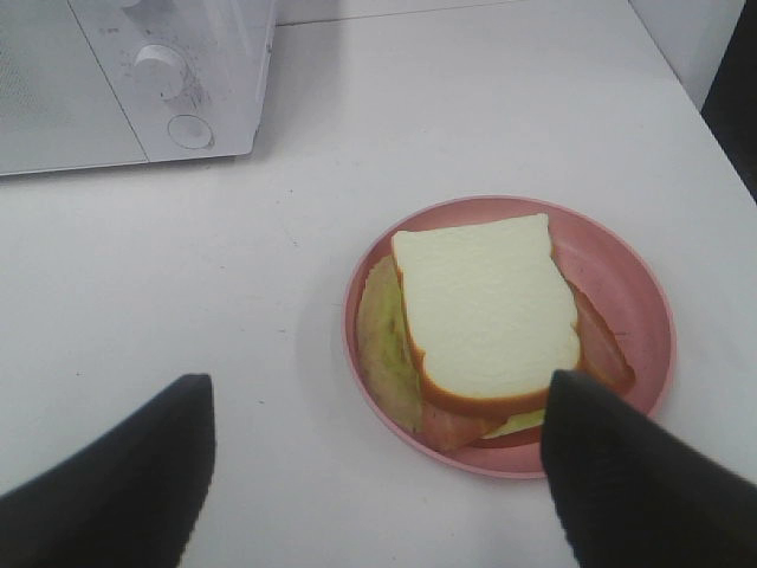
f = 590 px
What horizontal direction, left or right, takes the sandwich to the pink plate seen at (593, 257) in this picture?
A) right
B) left
A)
I need the round button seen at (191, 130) at the pink plate seen at (593, 257). Do I move it left or right in the picture?
A) right
B) left
A)
Vertically in the frame, which direction is the sandwich from the round button: down or up?
A) down
B) up
A)
vertically in the picture, does the pink plate seen at (593, 257) go down or up to reach the round button?
A) up
B) down
A)
Would the fingertips end up short of the sandwich if the gripper moved forward exactly 49 cm?
A) No
B) Yes
A)
